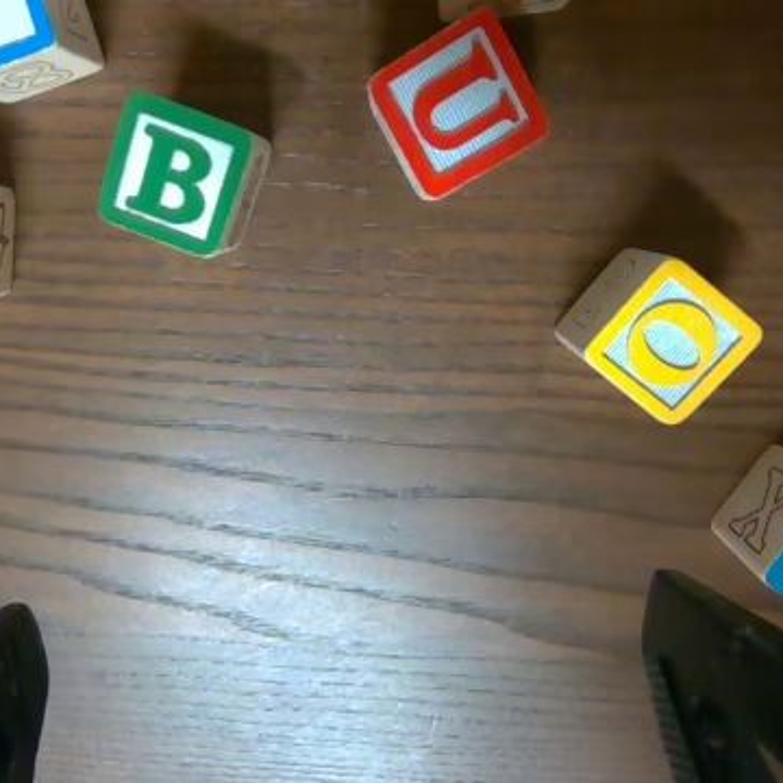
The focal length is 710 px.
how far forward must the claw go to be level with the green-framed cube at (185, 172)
92 millimetres
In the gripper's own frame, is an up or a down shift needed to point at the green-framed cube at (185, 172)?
up
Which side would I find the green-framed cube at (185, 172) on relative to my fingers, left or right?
left
